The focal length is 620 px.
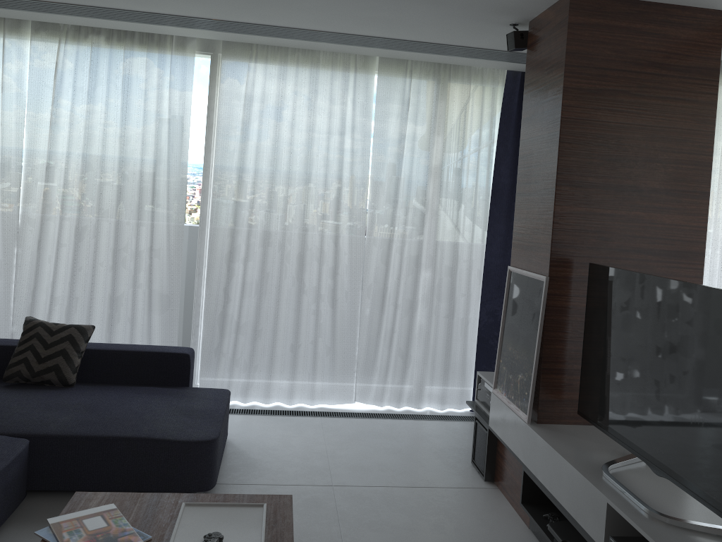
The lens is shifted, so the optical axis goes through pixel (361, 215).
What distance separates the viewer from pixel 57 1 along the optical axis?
146 inches

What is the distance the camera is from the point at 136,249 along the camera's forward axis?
437 cm

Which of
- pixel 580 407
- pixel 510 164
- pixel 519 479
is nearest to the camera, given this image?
pixel 580 407

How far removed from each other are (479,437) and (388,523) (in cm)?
89

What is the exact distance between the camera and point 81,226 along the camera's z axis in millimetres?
4308

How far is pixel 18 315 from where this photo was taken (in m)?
4.31

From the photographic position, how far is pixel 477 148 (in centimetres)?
461

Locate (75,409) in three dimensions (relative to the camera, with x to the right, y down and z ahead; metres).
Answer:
(-1.46, 0.99, 3.19)

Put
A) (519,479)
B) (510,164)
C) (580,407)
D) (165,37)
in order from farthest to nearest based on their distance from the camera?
(510,164)
(165,37)
(519,479)
(580,407)

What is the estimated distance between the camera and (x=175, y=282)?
14.5 feet

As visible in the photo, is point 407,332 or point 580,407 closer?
point 580,407

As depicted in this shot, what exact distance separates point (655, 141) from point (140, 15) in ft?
9.96

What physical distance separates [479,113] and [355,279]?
1.53 metres

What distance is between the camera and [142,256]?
4.41m

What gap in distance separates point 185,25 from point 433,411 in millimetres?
3207

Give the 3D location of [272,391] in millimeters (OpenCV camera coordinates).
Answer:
(-635, 1262, 4470)

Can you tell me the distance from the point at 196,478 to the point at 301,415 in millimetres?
1359

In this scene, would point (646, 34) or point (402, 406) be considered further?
point (402, 406)

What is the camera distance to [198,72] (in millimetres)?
4516

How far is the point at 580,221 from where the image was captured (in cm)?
296

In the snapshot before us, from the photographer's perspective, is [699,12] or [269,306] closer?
[699,12]

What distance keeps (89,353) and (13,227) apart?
3.91 ft

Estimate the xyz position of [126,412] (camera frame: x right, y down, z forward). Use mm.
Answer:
(-1210, 1017, 3215)
